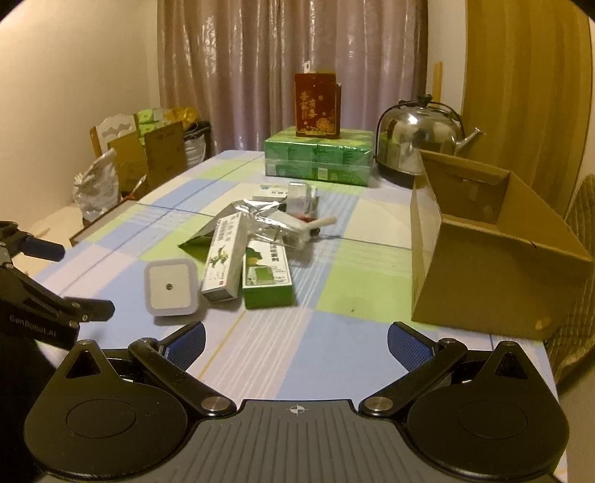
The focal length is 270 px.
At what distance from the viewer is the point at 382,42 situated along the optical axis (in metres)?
1.15

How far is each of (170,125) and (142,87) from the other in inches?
30.92

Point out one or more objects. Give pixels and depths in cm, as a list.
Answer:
- green wrapped pack [318, 155]: 61.8 cm
- table [353, 282]: 35.7 cm
- steel kettle [420, 137]: 58.4 cm
- white square night light [170, 286]: 28.8 cm
- long white box [223, 260]: 32.1 cm
- green box [267, 276]: 31.6 cm

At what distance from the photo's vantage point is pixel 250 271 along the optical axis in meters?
0.33

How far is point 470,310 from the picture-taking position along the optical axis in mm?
260

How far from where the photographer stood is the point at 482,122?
1.981 feet

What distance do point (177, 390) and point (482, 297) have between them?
0.963 ft

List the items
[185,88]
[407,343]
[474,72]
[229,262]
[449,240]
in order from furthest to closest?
[185,88] → [474,72] → [229,262] → [449,240] → [407,343]

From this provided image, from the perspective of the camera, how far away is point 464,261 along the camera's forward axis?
235 mm

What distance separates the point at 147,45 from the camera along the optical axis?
1403 mm

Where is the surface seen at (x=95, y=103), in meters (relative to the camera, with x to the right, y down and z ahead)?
(-1.303, -1.002, 1.246)

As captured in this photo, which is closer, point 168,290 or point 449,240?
point 449,240

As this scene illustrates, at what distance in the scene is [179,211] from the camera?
0.53 metres

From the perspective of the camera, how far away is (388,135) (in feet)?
2.08

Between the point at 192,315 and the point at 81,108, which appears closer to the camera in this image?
the point at 192,315

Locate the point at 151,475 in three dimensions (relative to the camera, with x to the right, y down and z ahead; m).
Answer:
(-0.025, 0.038, 0.033)

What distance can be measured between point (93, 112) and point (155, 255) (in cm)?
167.1

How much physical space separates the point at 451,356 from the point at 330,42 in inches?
67.62
